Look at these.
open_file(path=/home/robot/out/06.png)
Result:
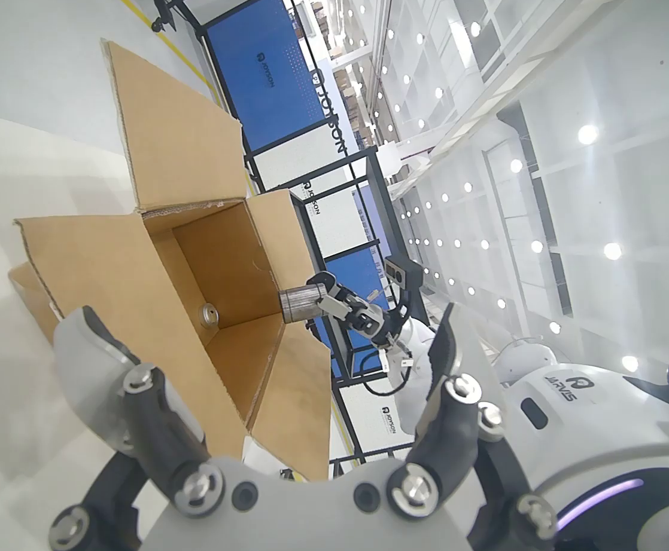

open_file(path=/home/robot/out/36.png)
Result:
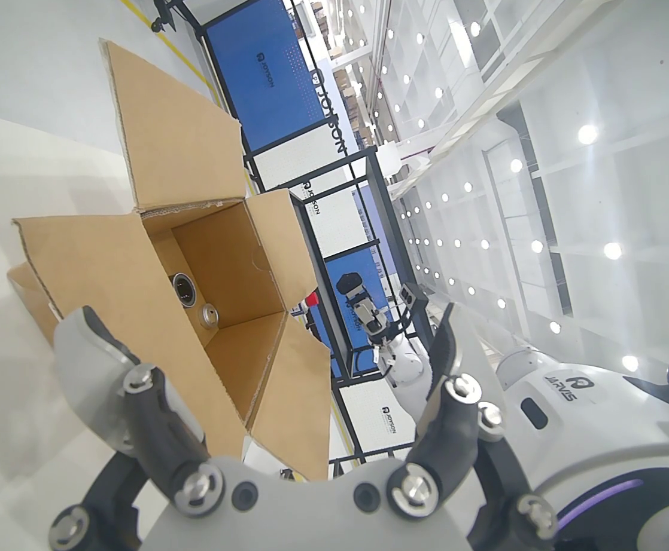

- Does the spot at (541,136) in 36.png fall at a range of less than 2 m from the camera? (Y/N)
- N
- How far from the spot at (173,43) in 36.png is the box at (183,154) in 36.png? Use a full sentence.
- The real-world distance between the box at (183,154) in 36.png and the spot at (173,43) in 36.png is approximately 2.83 m.
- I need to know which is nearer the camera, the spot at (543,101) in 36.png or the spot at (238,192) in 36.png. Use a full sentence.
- Between the spot at (543,101) in 36.png and the spot at (238,192) in 36.png, the one more in the foreground is the spot at (238,192) in 36.png.
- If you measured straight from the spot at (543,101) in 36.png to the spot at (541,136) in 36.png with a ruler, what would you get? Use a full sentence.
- Between the spot at (543,101) in 36.png and the spot at (541,136) in 36.png, the distance is 0.43 m.
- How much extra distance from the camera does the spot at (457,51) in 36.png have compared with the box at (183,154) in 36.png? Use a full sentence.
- Subtracting the depth of the box at (183,154) in 36.png from that of the spot at (457,51) in 36.png gives 3.84 m.
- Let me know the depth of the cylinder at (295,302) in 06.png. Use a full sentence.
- The cylinder at (295,302) in 06.png lies at roughly 0.41 m from the camera.
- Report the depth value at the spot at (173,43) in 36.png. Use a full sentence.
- The estimated depth of the spot at (173,43) in 36.png from the camera is 2.19 m.
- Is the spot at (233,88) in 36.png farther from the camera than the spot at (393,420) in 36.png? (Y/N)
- N
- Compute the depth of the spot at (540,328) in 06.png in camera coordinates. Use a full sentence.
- The photo places the spot at (540,328) in 06.png at a depth of 4.85 m.
